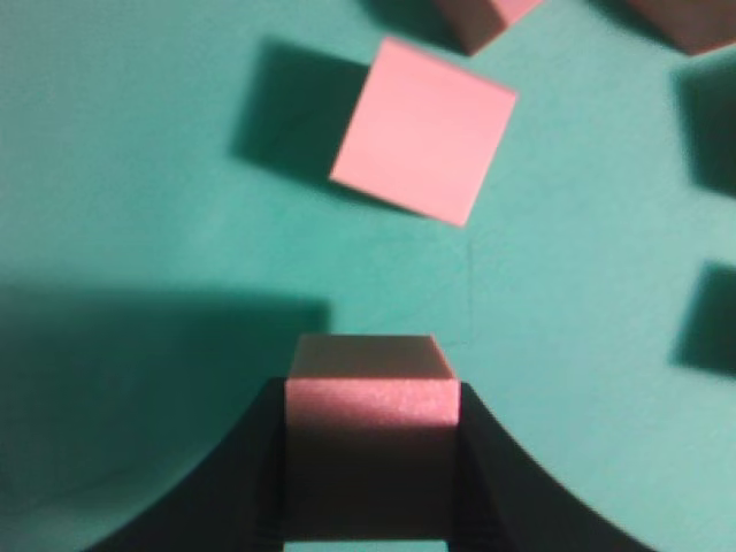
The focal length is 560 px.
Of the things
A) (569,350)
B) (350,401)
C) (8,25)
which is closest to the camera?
(350,401)

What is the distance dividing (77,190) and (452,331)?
0.331ft

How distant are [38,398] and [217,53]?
0.096 m

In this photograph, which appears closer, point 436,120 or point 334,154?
point 436,120

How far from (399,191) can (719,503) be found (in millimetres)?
141

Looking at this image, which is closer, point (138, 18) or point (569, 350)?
point (138, 18)

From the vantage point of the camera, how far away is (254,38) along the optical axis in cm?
13.8

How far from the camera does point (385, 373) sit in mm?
101

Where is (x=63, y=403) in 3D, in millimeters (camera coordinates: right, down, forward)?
(-77, 37, 143)

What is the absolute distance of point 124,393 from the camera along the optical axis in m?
0.144

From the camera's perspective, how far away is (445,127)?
4.50 inches

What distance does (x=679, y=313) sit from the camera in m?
0.159

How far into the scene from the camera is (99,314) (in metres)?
0.141

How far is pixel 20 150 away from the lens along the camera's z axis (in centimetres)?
13.5

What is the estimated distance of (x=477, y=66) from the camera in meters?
0.145

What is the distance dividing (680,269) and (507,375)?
2.21 inches

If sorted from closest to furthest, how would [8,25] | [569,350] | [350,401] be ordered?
[350,401], [8,25], [569,350]

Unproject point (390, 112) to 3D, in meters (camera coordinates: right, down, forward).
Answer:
(0.004, -0.029, 0.113)

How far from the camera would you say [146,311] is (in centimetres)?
14.2

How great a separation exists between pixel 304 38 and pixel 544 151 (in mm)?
68

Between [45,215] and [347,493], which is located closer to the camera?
[347,493]

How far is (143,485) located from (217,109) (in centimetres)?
9.8

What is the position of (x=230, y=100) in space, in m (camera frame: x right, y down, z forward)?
(-0.034, -0.038, 0.139)
